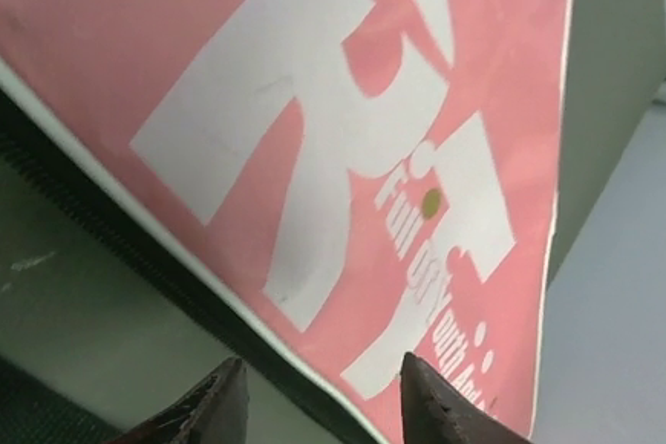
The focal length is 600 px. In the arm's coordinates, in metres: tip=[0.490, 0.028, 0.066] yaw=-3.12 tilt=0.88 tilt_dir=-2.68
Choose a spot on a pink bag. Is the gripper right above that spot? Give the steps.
Pink bag: pixel (310, 114)
Spot straight below the gripper: (248, 323)
Error right in the picture ≈ 0.025 m
Error up in the picture ≈ 0.052 m
Picture right, in the arm's axes = (cos(yaw), sin(yaw)) = (cos(-3.12), sin(-3.12)) = (-1.000, -0.022)
Picture up, in the arm's axes = (-sin(yaw), cos(yaw)) = (0.022, -1.000)
Move = error right · picture right + error up · picture up = 0.025 · (-1.000, -0.022) + 0.052 · (0.022, -1.000) = (-0.024, -0.053) m
Goal = tip + move = (0.490, 0.028) + (-0.024, -0.053) = (0.466, -0.025) m
Distance to move = √((-0.024)² + (-0.053)²) = 0.058 m
Lined up (within 0.02 m)? 0.058 ≥ 0.02, so no
